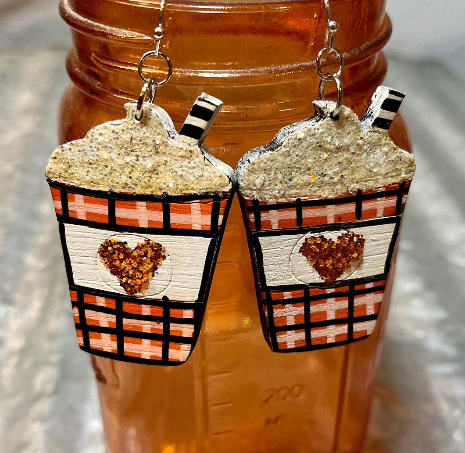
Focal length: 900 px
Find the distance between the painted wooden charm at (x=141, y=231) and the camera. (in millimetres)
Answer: 177 millimetres
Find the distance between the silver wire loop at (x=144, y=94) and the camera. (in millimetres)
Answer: 167 millimetres
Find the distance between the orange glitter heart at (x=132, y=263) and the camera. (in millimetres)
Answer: 180 millimetres
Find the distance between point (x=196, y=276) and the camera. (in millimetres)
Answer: 181 millimetres
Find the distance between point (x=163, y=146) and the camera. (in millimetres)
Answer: 169 millimetres
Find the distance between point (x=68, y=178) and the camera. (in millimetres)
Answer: 176 millimetres
